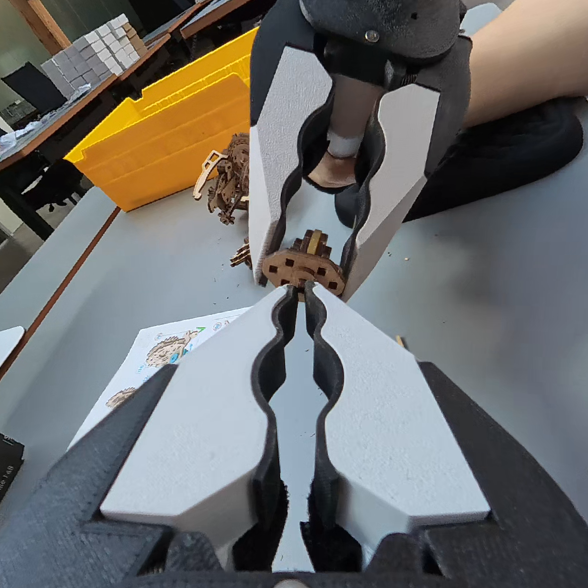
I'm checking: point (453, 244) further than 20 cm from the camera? Yes.
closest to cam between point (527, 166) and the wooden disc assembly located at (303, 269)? The wooden disc assembly located at (303, 269).
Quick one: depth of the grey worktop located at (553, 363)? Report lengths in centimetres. ~18.9 cm.
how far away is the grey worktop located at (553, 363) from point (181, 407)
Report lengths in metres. ~0.182 m.
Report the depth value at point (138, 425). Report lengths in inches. ~3.1 in.
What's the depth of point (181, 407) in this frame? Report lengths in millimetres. ~83 mm.
